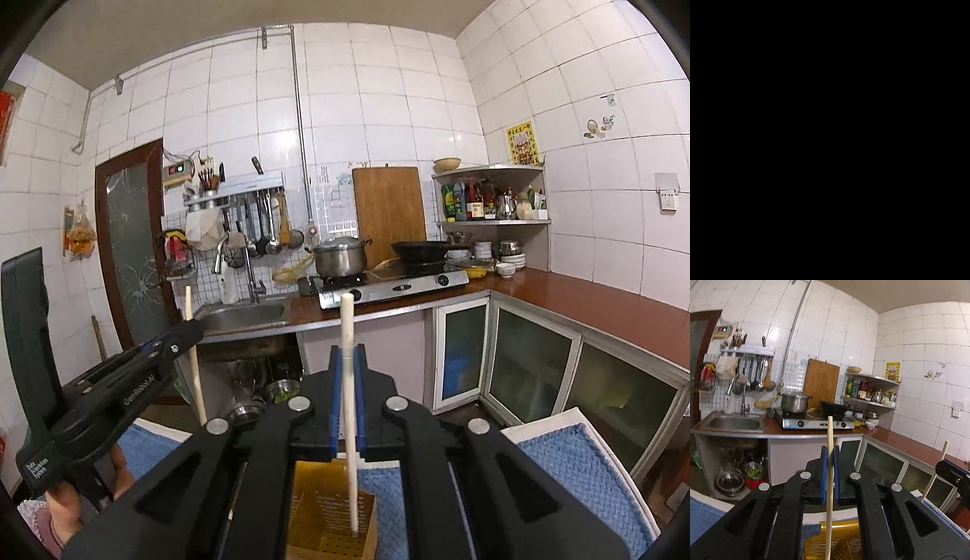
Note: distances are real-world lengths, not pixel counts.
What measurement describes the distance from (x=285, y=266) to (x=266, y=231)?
0.228 m

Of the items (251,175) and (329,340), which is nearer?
(329,340)

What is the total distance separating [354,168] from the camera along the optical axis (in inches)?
58.42

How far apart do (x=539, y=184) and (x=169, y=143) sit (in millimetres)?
2292

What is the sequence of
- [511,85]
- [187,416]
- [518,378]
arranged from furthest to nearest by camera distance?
[187,416], [511,85], [518,378]

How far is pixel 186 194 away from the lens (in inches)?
50.21

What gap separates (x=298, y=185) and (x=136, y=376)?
4.909 feet

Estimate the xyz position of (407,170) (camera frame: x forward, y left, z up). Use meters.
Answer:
(1.524, -0.385, 0.704)

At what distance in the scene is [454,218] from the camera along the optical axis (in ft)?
5.103

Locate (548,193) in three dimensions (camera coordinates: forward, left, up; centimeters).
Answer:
(116.5, -120.0, 53.5)

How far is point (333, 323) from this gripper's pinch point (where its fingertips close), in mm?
898

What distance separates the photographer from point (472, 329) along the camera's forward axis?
1167 millimetres

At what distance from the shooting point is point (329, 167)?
1460mm

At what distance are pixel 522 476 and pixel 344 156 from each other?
1.634 metres

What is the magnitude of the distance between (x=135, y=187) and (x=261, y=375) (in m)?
1.451

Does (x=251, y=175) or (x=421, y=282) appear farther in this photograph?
(x=251, y=175)

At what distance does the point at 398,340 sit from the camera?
3.814ft

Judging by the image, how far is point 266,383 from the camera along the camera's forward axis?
1300mm

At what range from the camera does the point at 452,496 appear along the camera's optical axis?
40 mm

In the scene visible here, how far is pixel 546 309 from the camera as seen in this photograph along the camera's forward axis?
787 mm

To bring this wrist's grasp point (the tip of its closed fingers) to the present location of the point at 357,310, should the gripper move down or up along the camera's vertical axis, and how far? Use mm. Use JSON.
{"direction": "down", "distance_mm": 74}

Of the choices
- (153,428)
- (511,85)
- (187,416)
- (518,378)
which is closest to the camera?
(153,428)

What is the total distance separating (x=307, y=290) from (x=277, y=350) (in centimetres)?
43.1

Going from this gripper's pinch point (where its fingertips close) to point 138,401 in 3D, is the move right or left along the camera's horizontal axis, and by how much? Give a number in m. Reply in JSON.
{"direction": "left", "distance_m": 0.092}

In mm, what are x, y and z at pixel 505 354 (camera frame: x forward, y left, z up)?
(1078, -772, -341)

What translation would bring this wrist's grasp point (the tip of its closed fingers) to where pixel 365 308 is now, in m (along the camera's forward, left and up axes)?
(0.953, -0.084, -0.068)

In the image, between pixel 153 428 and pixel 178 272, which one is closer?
pixel 153 428
